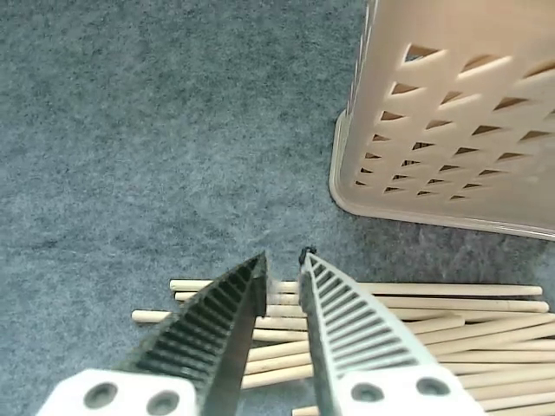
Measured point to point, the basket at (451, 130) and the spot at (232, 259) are 13.0 centimetres apart.
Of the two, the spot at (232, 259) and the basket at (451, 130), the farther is the spot at (232, 259).
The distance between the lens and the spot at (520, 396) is 17.8 centimetres.
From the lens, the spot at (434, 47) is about 10.3 centimetres away.
